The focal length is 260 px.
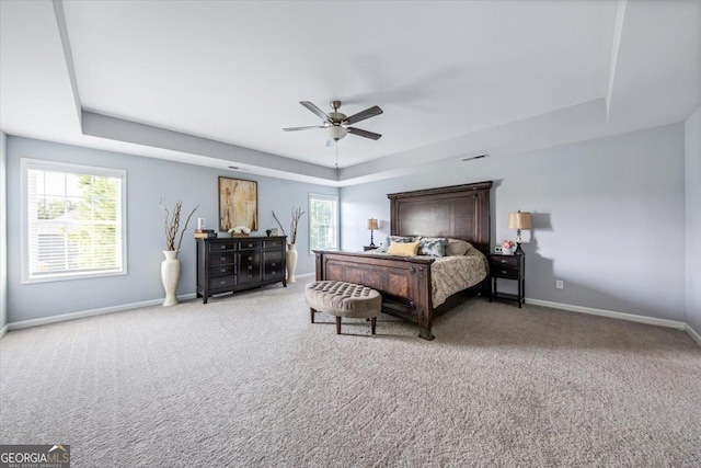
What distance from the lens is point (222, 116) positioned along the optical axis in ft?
11.4

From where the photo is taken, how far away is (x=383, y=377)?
2.15 metres

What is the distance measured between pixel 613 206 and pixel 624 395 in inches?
109

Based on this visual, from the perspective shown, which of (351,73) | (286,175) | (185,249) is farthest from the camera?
(286,175)

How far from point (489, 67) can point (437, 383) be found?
9.24 ft

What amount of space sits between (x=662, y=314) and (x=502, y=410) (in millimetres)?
3237

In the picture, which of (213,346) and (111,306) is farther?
(111,306)

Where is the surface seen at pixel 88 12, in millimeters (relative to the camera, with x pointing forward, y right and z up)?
(1776, -1790, 1510)

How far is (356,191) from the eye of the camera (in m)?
6.99

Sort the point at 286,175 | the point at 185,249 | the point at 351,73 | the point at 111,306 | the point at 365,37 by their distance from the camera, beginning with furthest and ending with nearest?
the point at 286,175, the point at 185,249, the point at 111,306, the point at 351,73, the point at 365,37

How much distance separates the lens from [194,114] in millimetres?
3389

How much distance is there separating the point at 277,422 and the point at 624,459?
6.31ft

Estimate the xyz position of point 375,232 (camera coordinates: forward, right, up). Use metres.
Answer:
(6.53, 0.62, 0.03)

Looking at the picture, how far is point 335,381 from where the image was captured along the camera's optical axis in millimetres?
2088

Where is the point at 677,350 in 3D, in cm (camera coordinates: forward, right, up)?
(256, 322, -114)

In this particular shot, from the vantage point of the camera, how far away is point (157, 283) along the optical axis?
436 cm

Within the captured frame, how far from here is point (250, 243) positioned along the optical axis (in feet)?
16.4

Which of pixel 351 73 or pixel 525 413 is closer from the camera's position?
pixel 525 413

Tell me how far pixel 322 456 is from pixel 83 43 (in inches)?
134

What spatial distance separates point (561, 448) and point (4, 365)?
441 cm

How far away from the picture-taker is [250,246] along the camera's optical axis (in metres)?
4.99

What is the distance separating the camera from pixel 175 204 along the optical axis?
4.55m

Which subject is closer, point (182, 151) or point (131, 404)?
point (131, 404)
